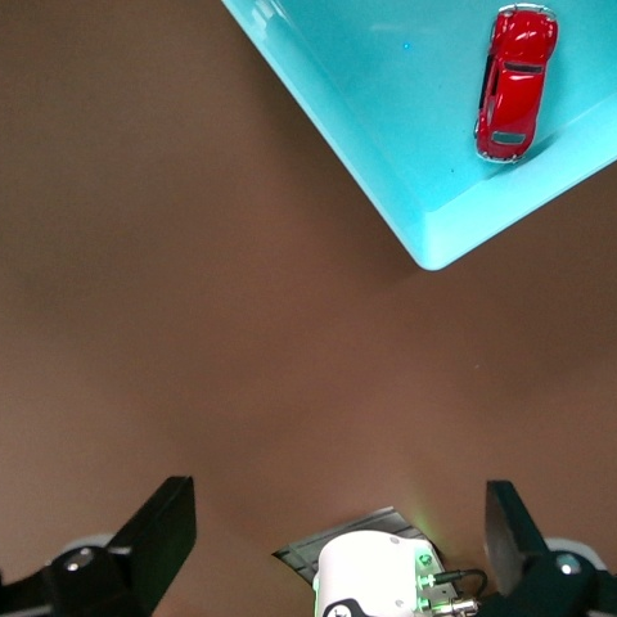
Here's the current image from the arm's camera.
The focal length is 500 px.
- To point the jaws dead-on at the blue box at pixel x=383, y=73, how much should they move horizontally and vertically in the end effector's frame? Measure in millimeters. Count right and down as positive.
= [18, -220]
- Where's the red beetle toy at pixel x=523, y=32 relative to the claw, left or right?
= right
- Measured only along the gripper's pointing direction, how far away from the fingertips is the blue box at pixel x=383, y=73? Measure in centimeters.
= 25.8
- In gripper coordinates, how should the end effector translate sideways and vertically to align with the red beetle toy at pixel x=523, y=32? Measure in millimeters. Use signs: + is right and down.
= [119, -237]
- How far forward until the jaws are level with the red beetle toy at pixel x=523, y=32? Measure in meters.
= 0.222
